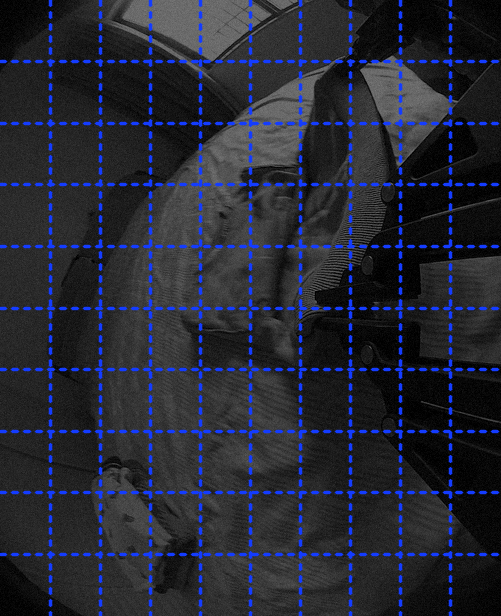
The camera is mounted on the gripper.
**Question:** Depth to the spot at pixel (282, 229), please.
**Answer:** around 303 millimeters

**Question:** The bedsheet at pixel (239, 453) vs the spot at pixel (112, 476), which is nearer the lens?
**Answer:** the bedsheet at pixel (239, 453)

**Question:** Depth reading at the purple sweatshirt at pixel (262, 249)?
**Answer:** around 300 millimeters

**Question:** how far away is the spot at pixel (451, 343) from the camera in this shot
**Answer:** around 156 millimeters

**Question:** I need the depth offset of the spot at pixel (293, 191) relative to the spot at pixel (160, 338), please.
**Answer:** around -121 millimeters

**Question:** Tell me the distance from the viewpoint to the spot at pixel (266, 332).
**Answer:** around 250 millimeters

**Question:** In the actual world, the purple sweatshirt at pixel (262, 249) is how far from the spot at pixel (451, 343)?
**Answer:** around 243 millimeters

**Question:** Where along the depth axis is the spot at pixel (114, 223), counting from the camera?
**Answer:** around 1578 millimeters

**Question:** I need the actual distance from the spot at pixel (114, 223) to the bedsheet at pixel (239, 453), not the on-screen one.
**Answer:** around 1991 millimeters

